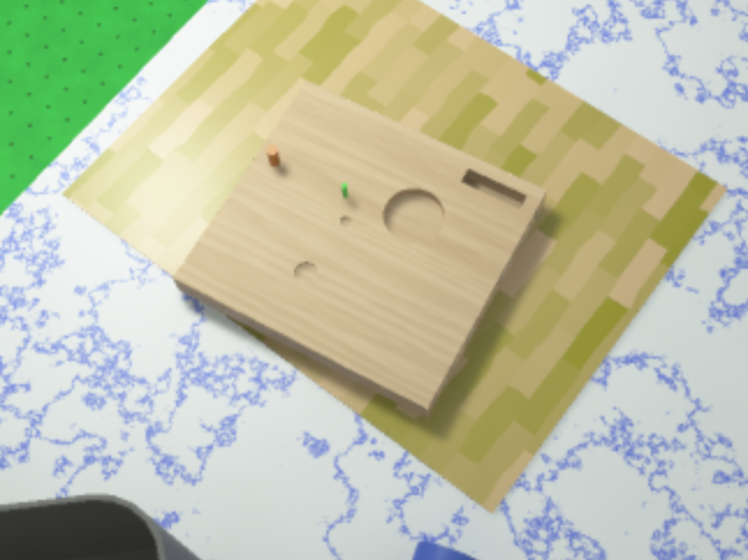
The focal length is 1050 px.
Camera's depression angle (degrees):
66
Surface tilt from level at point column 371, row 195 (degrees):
1
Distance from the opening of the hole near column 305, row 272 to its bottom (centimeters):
0.4
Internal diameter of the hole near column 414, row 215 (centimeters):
4.4
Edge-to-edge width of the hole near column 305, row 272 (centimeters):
1.6
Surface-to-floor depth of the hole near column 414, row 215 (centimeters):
0.9
